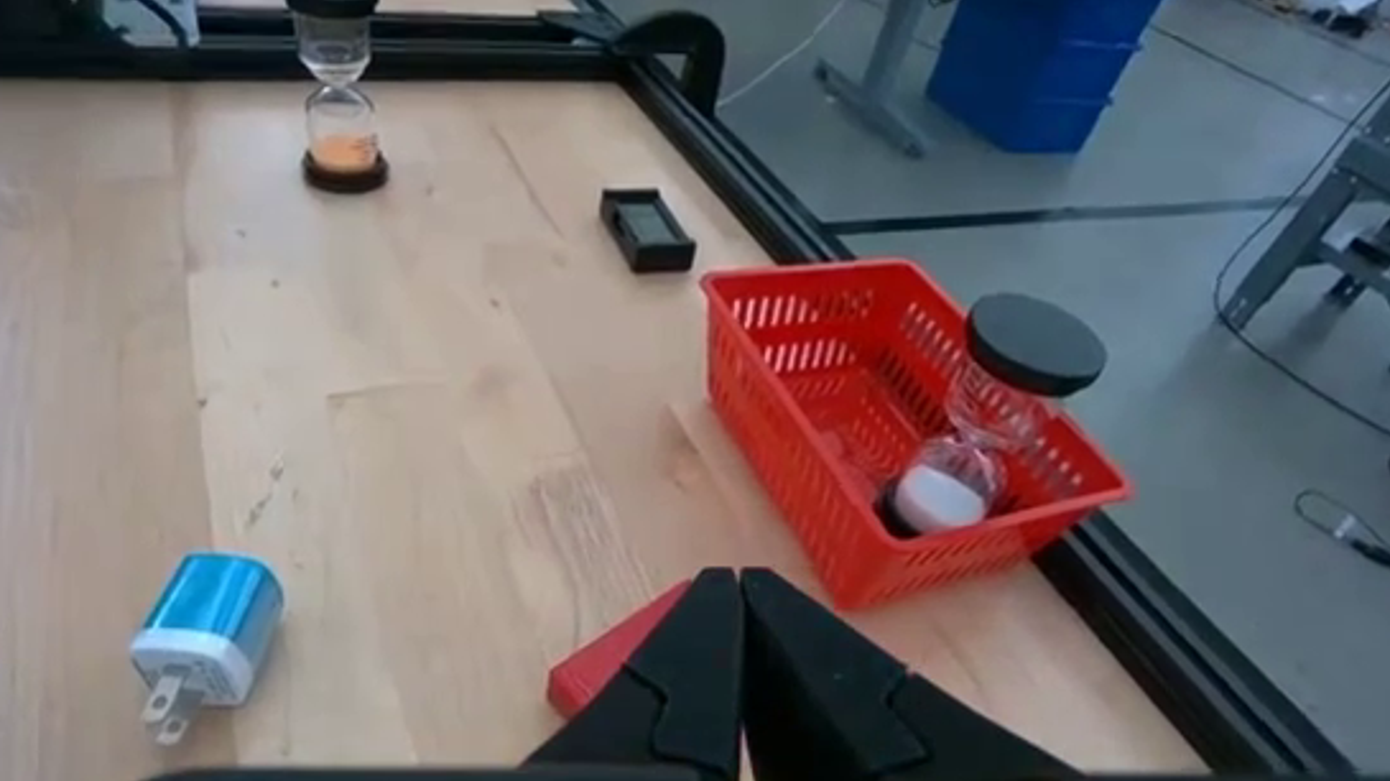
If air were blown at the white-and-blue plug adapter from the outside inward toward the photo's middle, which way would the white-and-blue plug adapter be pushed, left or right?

right

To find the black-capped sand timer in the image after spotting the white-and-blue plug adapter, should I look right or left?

right

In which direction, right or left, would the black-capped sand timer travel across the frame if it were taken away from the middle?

right

